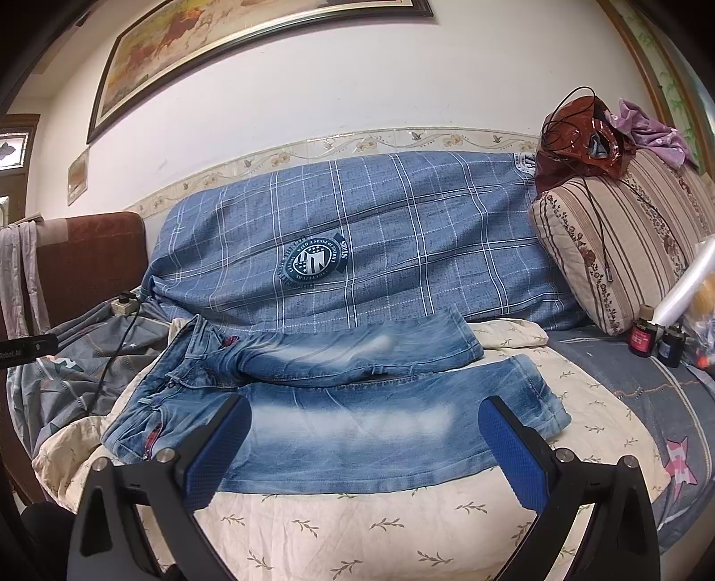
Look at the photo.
Prompt: Need the closer of the spot at pixel (532, 150) and the spot at pixel (304, 520) to the camera.
Response: Pretty sure it's the spot at pixel (304, 520).

Prompt: In this image, which is closer: the spot at pixel (571, 237) or the spot at pixel (194, 416)?
Response: That would be the spot at pixel (194, 416).

Prompt: Range to the cream sheet at (357, 527), in m? A rough figure will do.
Response: 0.19m.

Prompt: Checking: how far is the jeans at (339, 397) from my camera right now, in m? A rough figure will do.
Response: 0.36m or so.

